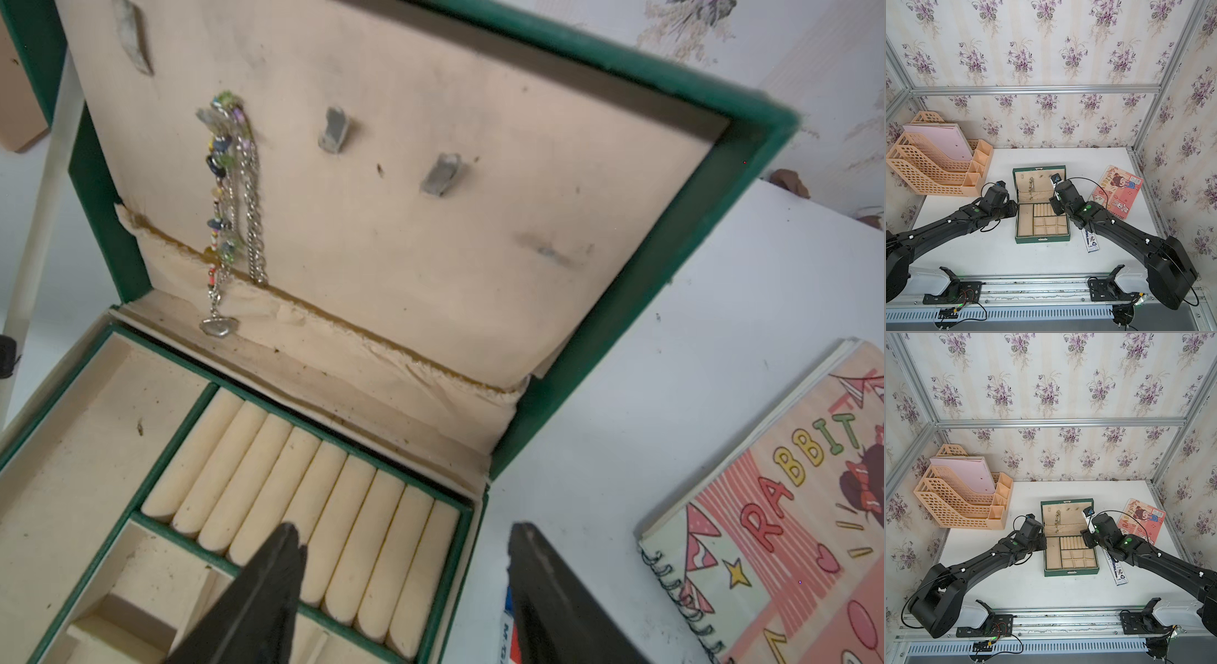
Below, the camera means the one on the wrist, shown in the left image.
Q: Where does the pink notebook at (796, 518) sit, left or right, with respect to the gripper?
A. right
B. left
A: A.
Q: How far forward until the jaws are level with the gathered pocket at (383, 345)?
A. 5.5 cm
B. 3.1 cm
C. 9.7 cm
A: C.
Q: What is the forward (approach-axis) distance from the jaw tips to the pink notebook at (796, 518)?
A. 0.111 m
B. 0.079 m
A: A.
